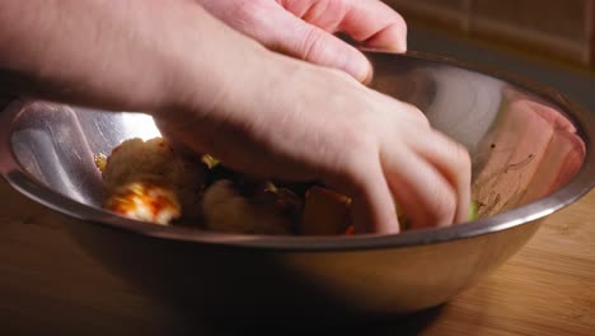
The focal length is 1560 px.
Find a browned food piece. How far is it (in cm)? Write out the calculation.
Location: (158, 169)
Edges: (108, 157), (202, 185)
Apparent size = √((202 - 108)² + (185 - 157)²) = 98 px
Physical size ≈ 5.3 cm
Distance from the camera = focal length · physical size / apparent size = 1560 · 5.3 / 98 = 84.4 cm
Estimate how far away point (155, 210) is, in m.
0.765
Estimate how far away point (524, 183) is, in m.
0.847
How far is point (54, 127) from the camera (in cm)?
87.3
